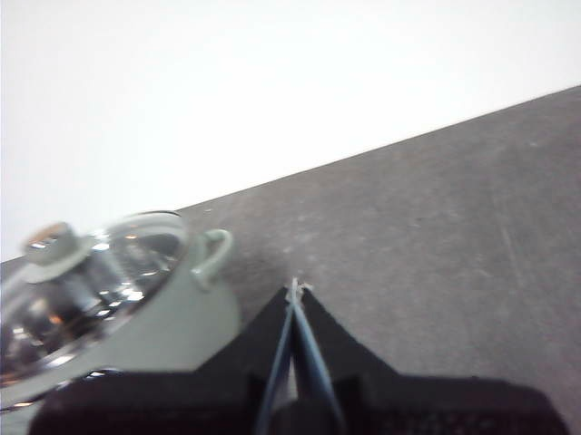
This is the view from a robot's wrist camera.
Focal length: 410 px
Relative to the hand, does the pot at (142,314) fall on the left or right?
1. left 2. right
1
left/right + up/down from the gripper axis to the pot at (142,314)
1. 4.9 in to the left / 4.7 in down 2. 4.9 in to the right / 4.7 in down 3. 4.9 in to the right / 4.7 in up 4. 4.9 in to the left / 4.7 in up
1
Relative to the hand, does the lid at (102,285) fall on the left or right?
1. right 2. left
2
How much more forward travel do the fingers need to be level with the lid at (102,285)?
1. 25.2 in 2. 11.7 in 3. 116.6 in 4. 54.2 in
2
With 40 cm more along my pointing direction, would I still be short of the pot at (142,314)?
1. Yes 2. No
2
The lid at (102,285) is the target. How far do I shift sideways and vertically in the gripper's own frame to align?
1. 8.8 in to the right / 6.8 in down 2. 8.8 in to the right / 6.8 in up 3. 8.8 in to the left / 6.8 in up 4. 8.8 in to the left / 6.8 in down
4
